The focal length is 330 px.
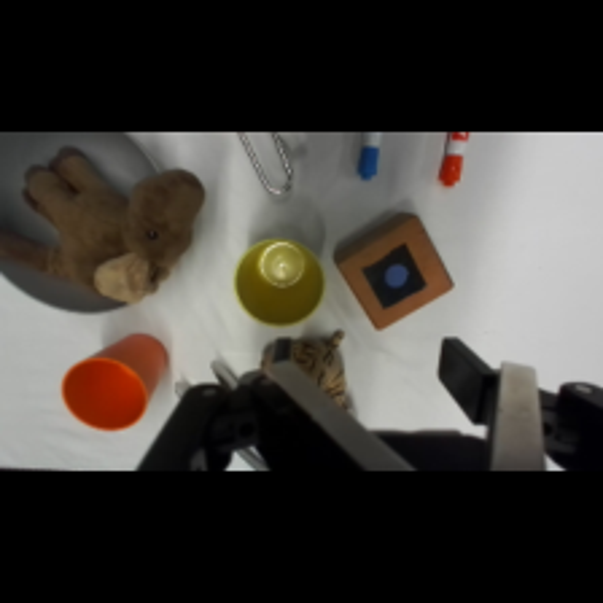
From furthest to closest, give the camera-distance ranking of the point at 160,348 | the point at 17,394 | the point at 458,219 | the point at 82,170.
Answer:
the point at 17,394 → the point at 160,348 → the point at 458,219 → the point at 82,170

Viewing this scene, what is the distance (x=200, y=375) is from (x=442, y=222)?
331 millimetres

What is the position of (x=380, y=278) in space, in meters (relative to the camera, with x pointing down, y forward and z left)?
(-0.027, 0.329, -0.079)

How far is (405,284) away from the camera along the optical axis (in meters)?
0.331

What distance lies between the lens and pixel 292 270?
360mm

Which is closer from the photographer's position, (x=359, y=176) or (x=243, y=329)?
(x=359, y=176)

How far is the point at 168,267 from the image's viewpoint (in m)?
0.274

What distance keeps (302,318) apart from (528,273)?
0.877ft

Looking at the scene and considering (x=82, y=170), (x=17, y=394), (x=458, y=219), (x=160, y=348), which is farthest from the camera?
(x=17, y=394)

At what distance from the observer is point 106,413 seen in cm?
34.2

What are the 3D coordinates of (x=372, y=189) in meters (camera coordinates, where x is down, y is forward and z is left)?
(-0.121, 0.338, -0.073)

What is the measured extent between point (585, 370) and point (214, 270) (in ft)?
1.527

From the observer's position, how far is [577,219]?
1.141 ft

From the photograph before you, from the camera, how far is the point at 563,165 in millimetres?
332

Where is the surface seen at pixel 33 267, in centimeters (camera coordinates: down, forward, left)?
(-3.5, 29.7, 24.6)

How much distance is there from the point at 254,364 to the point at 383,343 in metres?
0.158

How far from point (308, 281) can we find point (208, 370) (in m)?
0.170

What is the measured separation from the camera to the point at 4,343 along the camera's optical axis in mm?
385

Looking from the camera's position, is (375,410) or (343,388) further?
(375,410)

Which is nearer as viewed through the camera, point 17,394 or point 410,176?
point 410,176

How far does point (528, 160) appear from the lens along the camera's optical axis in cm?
33.0

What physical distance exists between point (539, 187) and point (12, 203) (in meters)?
0.529

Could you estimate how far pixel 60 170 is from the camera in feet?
0.969
